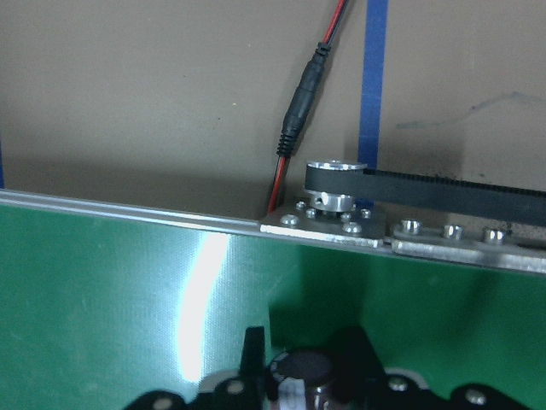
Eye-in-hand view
* **the surface at (43,99) z-depth (centimetres):** 24.7
* **distance camera to the surface at (374,88) (centimetres):** 20.0
* **camera range to the surface at (526,350) (centimetres):** 13.7
* **the surface at (206,53) depth (centimetres):** 21.8
* **larger camera distance the surface at (394,369) or the surface at (107,337):** surface at (107,337)
* **estimated depth of the surface at (134,393) (centimetres):** 18.3
* **spatial distance the surface at (134,393) to the surface at (107,337) (centimetres):** 2.9
* **distance between the surface at (394,369) and the surface at (526,350) (centimetres):** 4.6
